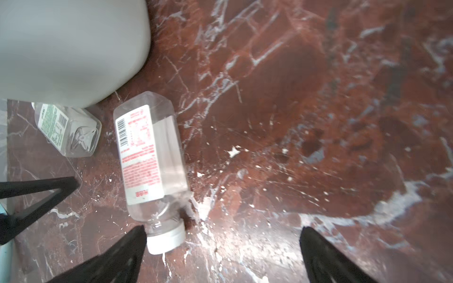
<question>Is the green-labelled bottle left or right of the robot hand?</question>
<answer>Left.</answer>
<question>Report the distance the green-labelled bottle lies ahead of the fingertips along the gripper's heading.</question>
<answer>16.2 centimeters.</answer>
